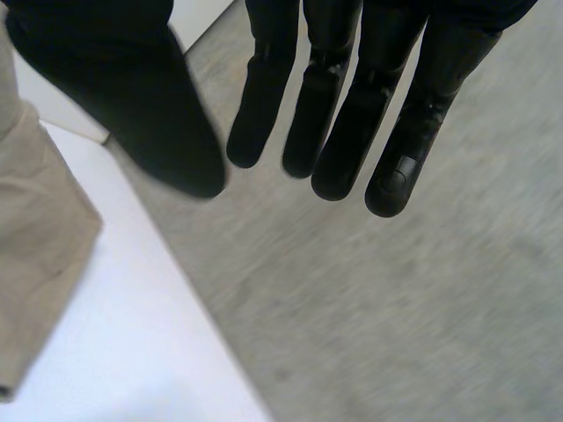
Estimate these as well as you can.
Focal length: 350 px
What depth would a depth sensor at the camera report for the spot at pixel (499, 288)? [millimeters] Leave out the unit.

581

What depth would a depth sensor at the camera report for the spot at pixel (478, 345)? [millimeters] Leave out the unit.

578

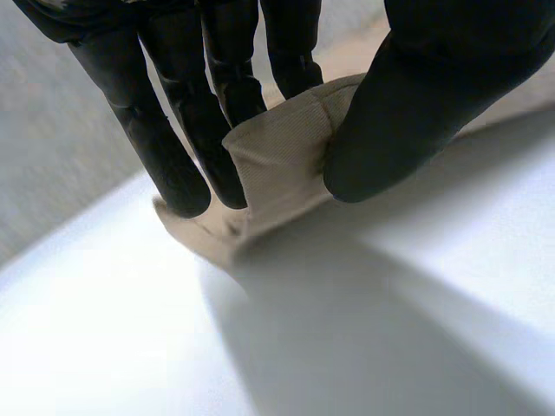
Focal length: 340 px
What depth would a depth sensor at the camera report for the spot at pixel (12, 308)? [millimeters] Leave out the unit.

412

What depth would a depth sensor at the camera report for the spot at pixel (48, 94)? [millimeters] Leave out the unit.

528

